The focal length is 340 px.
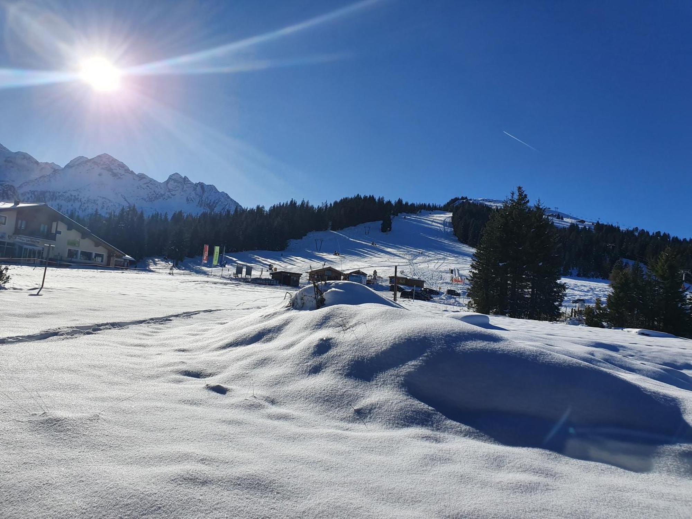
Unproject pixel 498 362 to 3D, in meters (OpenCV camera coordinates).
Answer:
(1.22, 0.83, 2.73)

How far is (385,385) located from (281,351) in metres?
1.24

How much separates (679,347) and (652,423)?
537 centimetres

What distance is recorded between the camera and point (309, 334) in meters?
3.66

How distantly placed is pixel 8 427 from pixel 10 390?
0.65 meters

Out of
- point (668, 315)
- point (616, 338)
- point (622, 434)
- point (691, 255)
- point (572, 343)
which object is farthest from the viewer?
point (691, 255)

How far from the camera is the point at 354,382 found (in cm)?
271

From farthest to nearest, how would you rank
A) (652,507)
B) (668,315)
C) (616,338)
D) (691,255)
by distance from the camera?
(691,255), (668,315), (616,338), (652,507)

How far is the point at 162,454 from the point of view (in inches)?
65.4

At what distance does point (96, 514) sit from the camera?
48.4 inches

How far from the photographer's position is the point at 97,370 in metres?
2.87

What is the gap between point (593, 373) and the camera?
102 inches

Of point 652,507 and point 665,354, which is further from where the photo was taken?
point 665,354

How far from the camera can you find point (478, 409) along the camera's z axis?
2488 mm

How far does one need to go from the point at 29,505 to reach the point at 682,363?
6.86 m

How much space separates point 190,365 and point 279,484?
2233 mm

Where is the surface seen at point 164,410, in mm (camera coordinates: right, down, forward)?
(-1178, 978, 2219)

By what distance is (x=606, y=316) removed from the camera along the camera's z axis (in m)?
17.3

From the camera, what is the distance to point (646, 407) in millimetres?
2350

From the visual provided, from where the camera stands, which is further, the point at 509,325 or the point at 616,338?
the point at 509,325

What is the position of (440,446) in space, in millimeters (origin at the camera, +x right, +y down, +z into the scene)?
(560, 1106, 2021)

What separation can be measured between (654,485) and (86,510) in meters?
2.58

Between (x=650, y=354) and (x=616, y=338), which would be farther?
(x=616, y=338)
